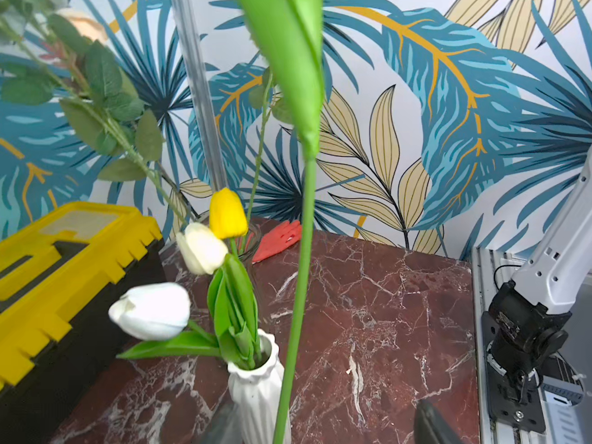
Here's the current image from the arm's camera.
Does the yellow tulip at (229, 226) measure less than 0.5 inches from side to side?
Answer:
No.
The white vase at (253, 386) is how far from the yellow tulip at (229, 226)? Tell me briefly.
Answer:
Straight line: 6.0 inches.
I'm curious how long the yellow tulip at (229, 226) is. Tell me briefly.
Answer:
Looks like 1.7 inches.
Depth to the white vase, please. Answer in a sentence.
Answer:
I'd estimate 11.8 inches.
